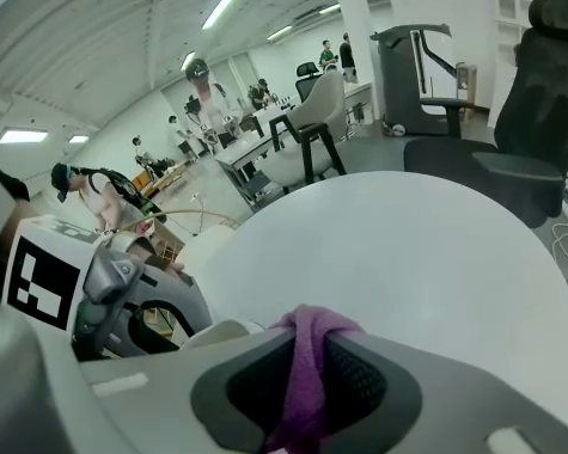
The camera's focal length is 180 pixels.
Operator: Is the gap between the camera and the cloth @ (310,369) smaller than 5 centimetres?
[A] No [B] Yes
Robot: A
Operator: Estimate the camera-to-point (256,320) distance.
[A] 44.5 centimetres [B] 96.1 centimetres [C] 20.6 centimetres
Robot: C
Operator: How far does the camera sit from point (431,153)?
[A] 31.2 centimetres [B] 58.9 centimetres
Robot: B
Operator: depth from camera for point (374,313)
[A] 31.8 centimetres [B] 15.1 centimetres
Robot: B
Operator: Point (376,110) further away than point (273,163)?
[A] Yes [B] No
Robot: A
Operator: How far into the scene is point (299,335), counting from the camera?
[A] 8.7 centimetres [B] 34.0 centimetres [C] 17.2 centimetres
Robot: A
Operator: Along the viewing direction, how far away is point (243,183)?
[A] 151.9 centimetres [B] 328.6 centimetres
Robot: A
